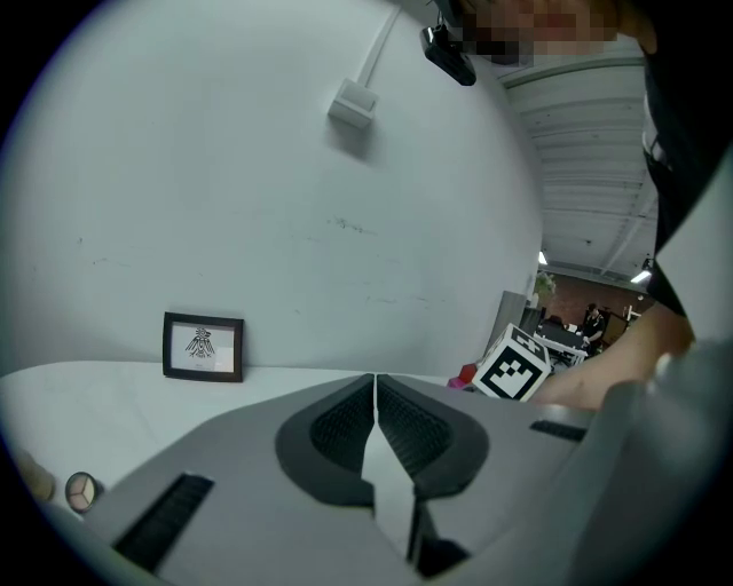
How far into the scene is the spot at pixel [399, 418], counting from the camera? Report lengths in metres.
approx. 0.081 m
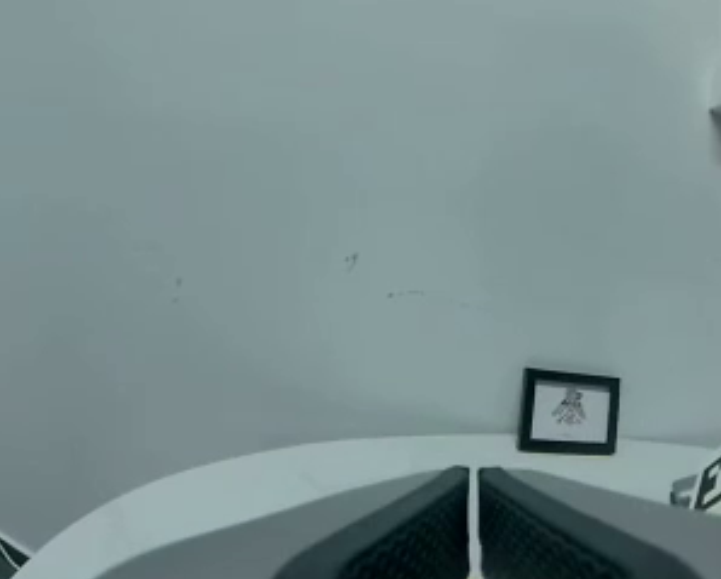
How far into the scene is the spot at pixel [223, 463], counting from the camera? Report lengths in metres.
approx. 0.378 m
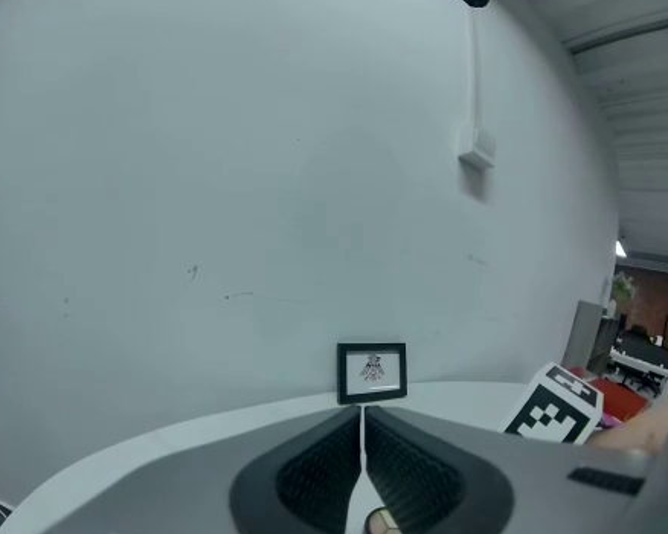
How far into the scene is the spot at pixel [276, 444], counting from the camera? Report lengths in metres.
approx. 0.063 m
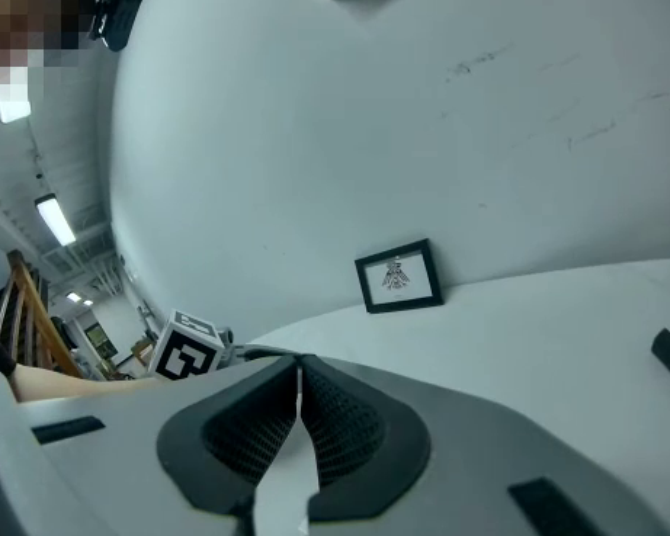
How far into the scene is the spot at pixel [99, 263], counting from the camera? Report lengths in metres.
approx. 2.553 m
